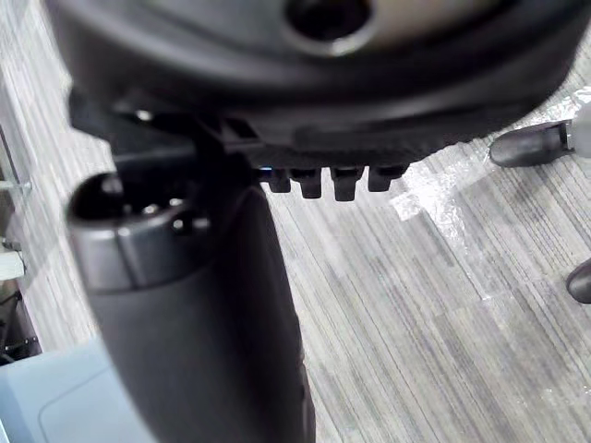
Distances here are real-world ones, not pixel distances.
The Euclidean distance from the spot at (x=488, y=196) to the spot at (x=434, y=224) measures 11.5 cm.
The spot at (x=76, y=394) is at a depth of 72.8 cm.
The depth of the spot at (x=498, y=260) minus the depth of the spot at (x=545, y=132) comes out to 8.2 cm.
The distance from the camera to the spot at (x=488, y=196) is 55.9 cm.
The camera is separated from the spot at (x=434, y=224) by 61.3 cm.
